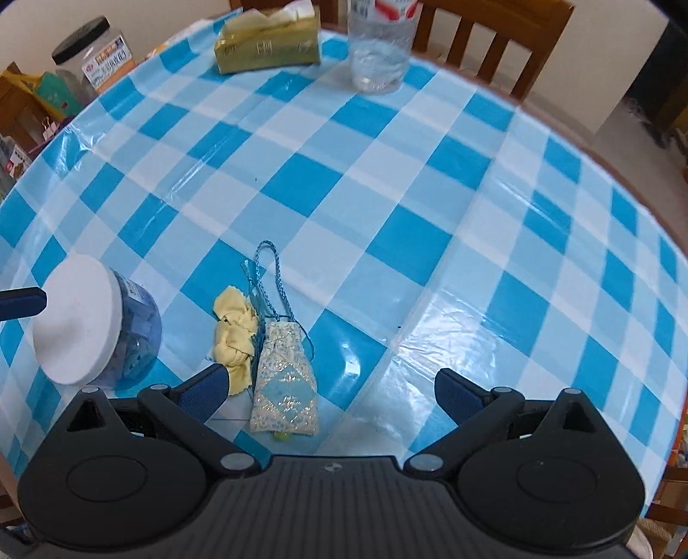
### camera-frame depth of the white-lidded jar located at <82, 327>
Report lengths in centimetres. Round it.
Roughly 17 cm from the viewpoint.

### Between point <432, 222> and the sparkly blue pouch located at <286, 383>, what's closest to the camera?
That's the sparkly blue pouch located at <286, 383>.

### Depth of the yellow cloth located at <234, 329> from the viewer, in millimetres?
220 mm from the camera.

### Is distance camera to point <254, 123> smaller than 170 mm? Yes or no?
No.

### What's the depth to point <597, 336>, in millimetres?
That's 234 mm.

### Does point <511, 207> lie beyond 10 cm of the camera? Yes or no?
Yes.

